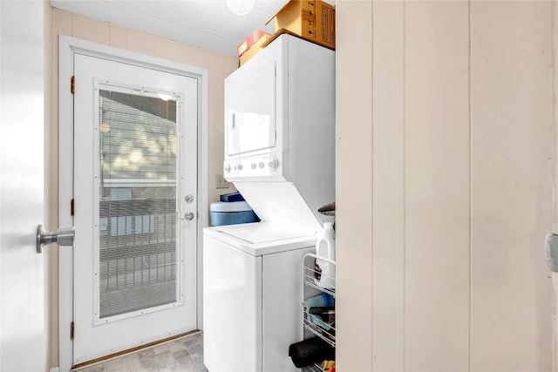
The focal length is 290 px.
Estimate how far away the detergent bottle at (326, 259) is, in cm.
134.3
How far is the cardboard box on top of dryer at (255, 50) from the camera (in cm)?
163.3
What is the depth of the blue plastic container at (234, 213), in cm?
222.3
